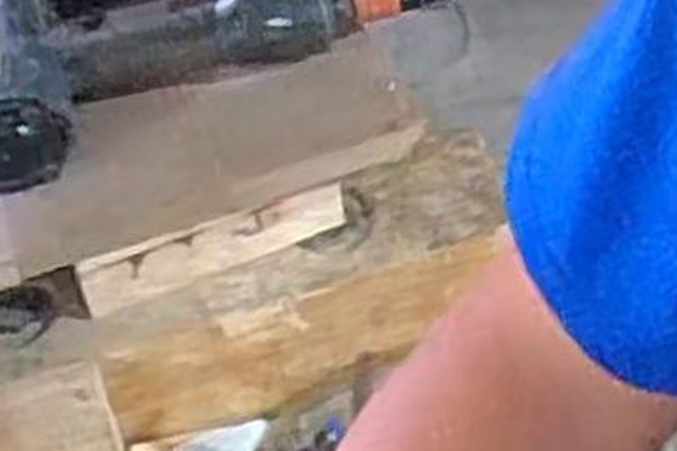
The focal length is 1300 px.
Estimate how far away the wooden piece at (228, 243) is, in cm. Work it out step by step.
Opposite edges: (81, 294), (346, 204)
Actual size ≈ 16.3 cm
Size in pixels = √((346 − 81)² + (294 − 204)²) = 280 px
Distance = focal length × actual size ÷ size in pixels = 1300 × 16.3 ÷ 280 = 75.7 cm
